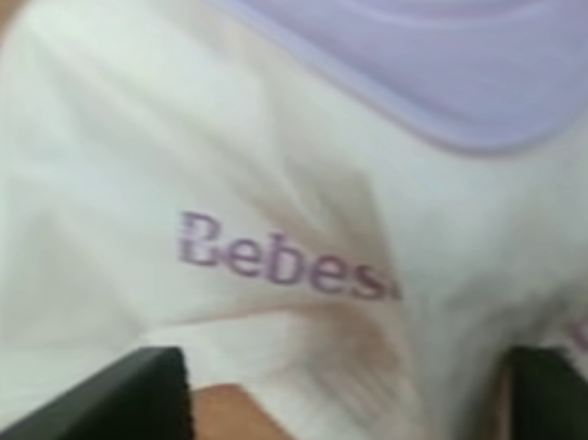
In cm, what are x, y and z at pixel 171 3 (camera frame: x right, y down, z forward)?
(-1.7, -3.0, 12.5)

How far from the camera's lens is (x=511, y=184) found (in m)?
0.11

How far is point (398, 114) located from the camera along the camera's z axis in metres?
0.11

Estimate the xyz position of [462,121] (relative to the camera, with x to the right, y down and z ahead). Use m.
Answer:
(0.021, -0.013, 0.111)

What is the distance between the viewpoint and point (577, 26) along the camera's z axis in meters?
0.11

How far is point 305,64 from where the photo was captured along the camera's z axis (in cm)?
11.7

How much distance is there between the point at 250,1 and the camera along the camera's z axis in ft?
0.40

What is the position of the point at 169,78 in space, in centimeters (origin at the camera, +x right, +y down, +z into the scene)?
(-1.7, -2.0, 12.5)

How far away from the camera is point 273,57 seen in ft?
0.39

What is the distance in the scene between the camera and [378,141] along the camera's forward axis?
0.371ft

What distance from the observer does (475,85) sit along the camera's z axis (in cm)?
11.2

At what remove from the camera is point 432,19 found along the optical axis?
11.6 cm
